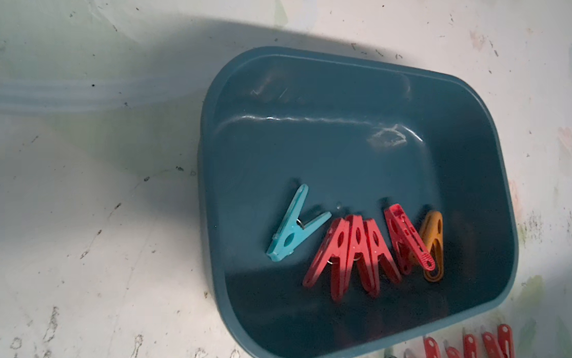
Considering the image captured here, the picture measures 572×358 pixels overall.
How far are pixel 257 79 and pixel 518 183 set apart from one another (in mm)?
349

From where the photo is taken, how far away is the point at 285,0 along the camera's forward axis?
0.286 m

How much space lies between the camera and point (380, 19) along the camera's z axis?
33.4 cm

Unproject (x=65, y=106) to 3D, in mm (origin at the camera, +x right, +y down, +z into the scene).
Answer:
(-129, -40, 203)

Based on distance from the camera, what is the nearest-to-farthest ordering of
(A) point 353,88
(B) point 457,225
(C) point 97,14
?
1. (C) point 97,14
2. (A) point 353,88
3. (B) point 457,225

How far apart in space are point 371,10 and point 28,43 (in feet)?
0.911

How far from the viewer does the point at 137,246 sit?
209 mm

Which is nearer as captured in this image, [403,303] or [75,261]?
[75,261]

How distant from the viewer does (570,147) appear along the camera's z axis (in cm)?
47.2

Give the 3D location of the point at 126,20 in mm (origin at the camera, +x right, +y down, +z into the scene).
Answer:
(-105, -97, 226)

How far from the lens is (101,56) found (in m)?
0.216

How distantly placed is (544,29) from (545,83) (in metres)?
0.085

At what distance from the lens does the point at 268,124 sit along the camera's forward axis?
0.843 ft

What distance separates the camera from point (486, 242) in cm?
27.9

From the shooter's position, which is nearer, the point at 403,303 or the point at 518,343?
the point at 403,303

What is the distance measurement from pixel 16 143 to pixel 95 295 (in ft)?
0.293

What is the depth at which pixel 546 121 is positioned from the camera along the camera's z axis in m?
0.452
